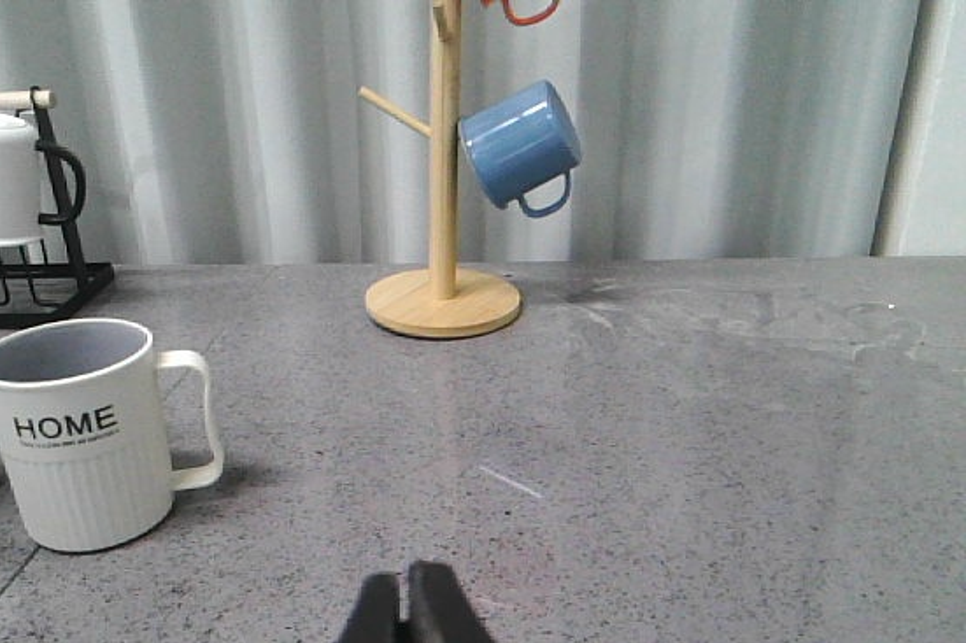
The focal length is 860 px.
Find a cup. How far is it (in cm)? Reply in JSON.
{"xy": [81, 440], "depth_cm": 40.2}
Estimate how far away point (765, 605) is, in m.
0.374
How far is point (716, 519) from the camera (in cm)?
43.1
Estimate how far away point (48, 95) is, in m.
0.684
